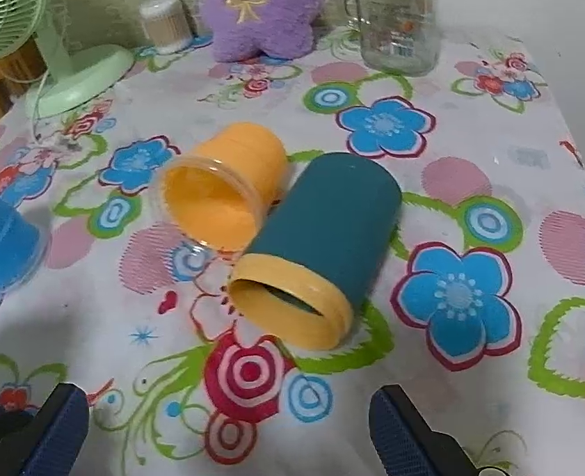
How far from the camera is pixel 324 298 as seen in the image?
191mm

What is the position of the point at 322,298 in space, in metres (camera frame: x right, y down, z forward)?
(0.014, 0.027, 0.191)

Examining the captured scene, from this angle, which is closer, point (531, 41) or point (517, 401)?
point (517, 401)

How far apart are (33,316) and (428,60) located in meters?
0.419

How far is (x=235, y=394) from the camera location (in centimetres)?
21.5

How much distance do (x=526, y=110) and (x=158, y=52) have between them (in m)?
0.463

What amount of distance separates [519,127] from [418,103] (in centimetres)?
9.6

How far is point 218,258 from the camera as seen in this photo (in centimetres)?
27.9

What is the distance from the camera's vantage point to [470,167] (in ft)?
1.007

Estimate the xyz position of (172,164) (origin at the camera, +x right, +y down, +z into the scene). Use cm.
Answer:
(-7.0, -4.4, 24.4)

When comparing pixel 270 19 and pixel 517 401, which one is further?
pixel 270 19

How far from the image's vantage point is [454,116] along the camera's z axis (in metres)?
0.350

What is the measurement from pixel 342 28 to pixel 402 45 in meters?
0.155

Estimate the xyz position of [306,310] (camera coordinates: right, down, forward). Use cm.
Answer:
(0.8, 4.1, 24.2)

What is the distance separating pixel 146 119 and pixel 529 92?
0.397 m

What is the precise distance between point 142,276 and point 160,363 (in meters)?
0.070

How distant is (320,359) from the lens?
223 mm

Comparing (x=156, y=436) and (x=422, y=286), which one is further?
(x=422, y=286)

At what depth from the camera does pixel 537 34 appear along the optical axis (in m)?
0.454

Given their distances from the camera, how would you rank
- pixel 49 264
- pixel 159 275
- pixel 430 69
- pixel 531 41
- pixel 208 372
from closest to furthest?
1. pixel 208 372
2. pixel 159 275
3. pixel 49 264
4. pixel 430 69
5. pixel 531 41

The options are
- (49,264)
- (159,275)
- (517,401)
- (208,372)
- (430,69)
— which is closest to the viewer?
(517,401)

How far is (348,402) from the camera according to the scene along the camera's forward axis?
0.205 meters

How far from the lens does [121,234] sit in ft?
1.007
